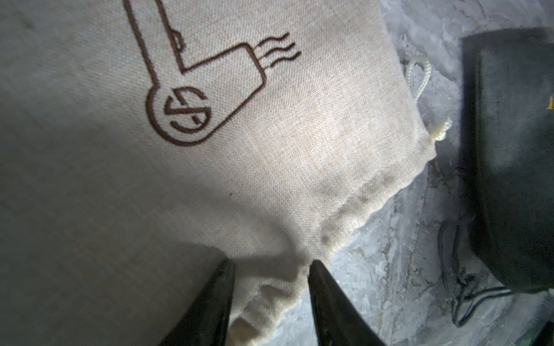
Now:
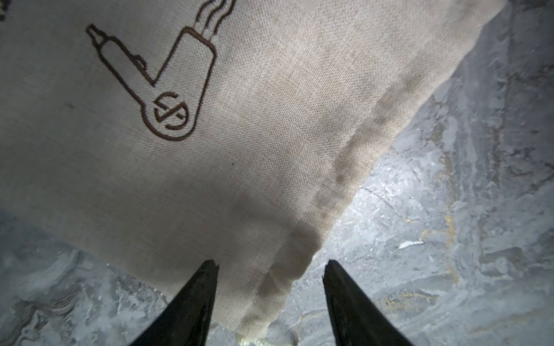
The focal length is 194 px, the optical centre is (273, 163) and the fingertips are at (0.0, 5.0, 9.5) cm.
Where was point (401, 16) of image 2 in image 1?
[396, 135]
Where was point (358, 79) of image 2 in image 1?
[356, 161]
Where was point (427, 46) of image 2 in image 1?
[402, 161]
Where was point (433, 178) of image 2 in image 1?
[379, 282]
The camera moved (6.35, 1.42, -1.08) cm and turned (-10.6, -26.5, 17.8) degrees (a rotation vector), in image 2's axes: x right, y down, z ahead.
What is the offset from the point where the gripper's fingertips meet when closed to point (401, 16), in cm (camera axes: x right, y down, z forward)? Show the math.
In image 1: (396, 135)
Lens distortion: small
Corrected for the turn = (396, 135) rotated by (10.6, 26.5, -17.8) degrees = (579, -20)
Shift in x = 579 - 401 = 178 px
Pixels from centre = 579 - 273 = 306 px
Depth = (focal length * move right - pixels from centre * move ahead) / shift = (194 * 6.35 - 306 * (-1.08)) / 178 = (1231.9 - (-330.48)) / 178 = 1562.38 / 178 = 8.8 cm
Right of the camera ≈ 5.8 cm
Down from the camera ≈ -6.2 cm
From the fingertips = (right, down, depth) - fingertips = (5.8, -6.2, 8.8) - (0.0, 5.0, 9.5) = (5.8, -11.2, -0.7) cm
Would the fingertips close on that exact spot? no
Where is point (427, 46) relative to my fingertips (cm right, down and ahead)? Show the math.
In image 1: (402, 161)
Lens distortion: small
Corrected for the turn = (402, 161) rotated by (10.6, 26.5, -17.8) degrees = (603, 20)
Shift in x = 603 - 427 = 176 px
Pixels from centre = 603 - 273 = 330 px
Depth = (focal length * move right - pixels from centre * move ahead) / shift = (194 * 6.35 - 330 * (-1.08)) / 176 = (1231.9 - (-356.4)) / 176 = 1588.3 / 176 = 9.0 cm
Right of the camera ≈ 7.2 cm
Down from the camera ≈ -5.1 cm
From the fingertips = (right, down, depth) - fingertips = (7.2, -5.1, 9.0) - (0.0, 5.0, 9.5) = (7.2, -10.1, -0.5) cm
Would the fingertips close on that exact spot? no
